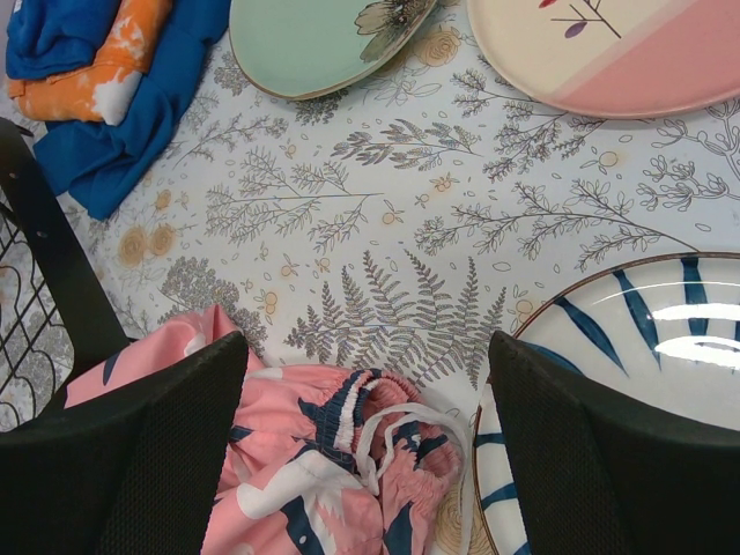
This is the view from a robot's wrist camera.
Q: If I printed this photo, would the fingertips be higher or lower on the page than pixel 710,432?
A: In the photo, the fingertips appear higher than pixel 710,432.
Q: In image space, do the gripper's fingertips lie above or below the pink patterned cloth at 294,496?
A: In the image, the gripper's fingertips are above the pink patterned cloth at 294,496.
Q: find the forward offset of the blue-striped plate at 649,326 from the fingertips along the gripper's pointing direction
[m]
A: Ignoring sideways offset, the blue-striped plate at 649,326 is ahead of the fingertips along the approach axis by 0.044 m.
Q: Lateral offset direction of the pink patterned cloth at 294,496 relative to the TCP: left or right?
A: In this image, the pink patterned cloth at 294,496 sits on the gripper's left.
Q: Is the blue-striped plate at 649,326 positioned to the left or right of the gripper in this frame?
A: To line up with the blue-striped plate at 649,326, the gripper must shift right.
